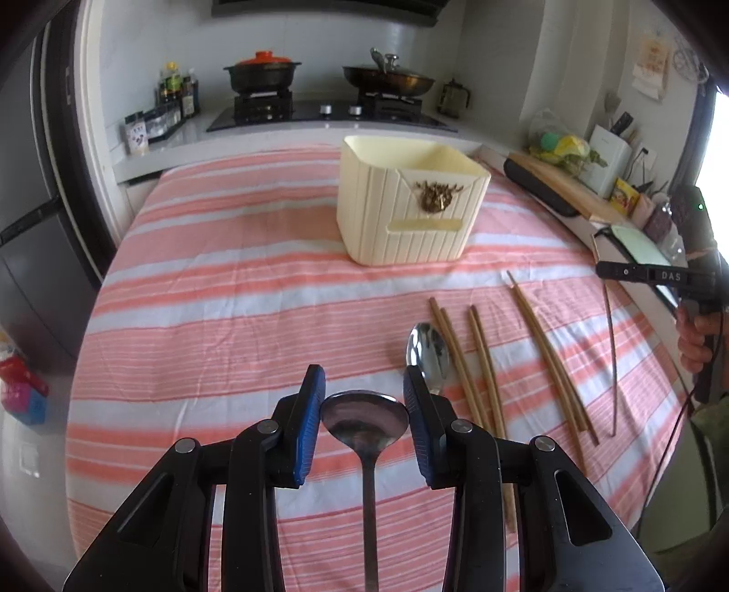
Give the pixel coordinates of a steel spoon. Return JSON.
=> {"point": [365, 417]}
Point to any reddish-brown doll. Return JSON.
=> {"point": null}
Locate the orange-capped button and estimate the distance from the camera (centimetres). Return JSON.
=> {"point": null, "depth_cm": null}
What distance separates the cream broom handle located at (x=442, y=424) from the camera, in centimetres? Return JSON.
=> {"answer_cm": null}
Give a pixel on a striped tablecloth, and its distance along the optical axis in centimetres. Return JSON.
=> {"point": [228, 296], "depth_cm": 27.7}
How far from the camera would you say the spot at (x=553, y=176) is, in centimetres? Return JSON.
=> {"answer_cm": 56.6}
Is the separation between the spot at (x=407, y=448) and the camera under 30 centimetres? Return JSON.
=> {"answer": true}
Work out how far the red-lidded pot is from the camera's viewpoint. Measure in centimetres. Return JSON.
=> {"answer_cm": 58.1}
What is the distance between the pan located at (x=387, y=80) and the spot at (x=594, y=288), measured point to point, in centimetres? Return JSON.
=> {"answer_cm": 78.9}
